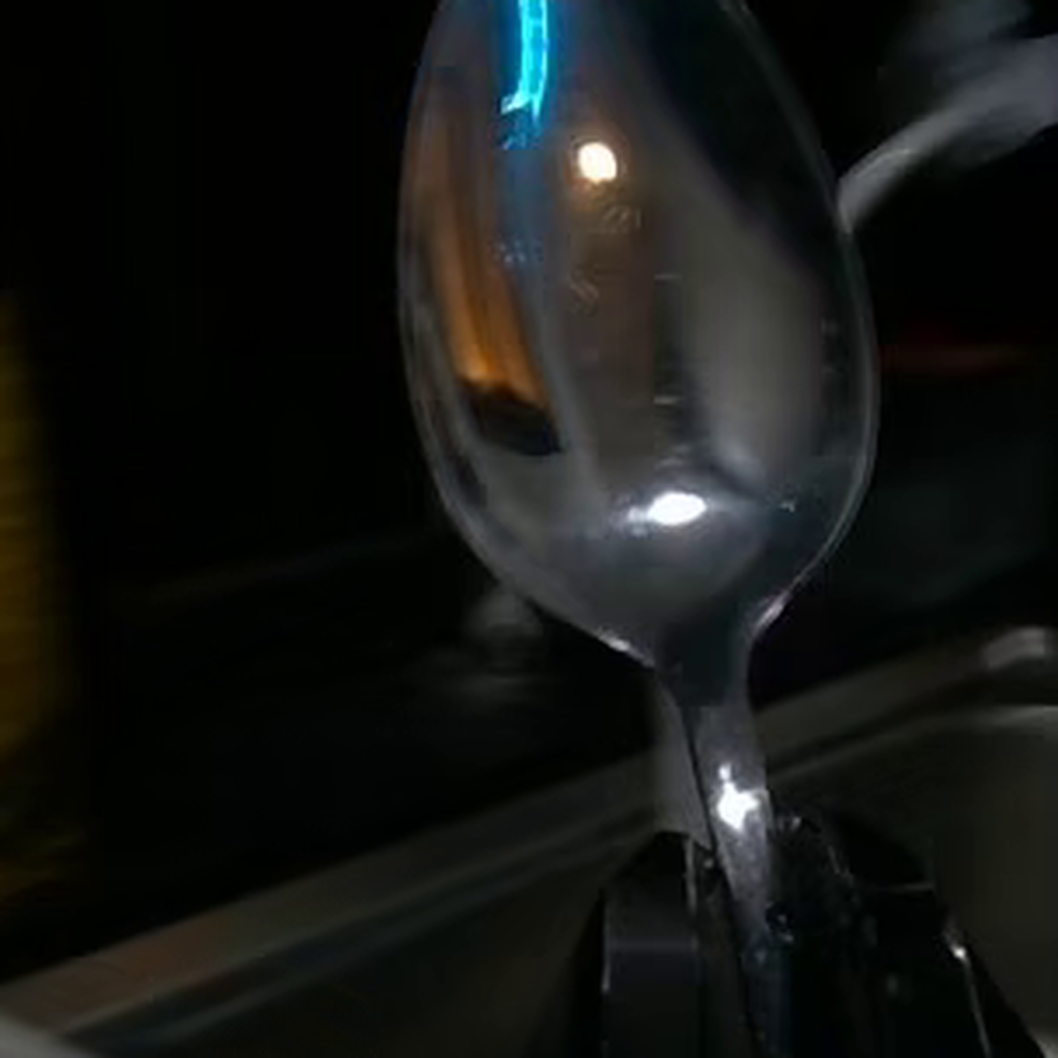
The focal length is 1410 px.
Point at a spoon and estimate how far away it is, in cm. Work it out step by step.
Location: (635, 314)
Edges: (443, 502), (871, 424)
Span in the image = √((871 - 443)² + (502 - 424)²) = 435 px
Real span ≈ 4.2 cm
Distance = focal length × real span / span in the image = 1410 × 4.2 / 435 = 13.6 cm
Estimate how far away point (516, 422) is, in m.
0.134
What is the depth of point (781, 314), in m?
0.132
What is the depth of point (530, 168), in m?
0.132
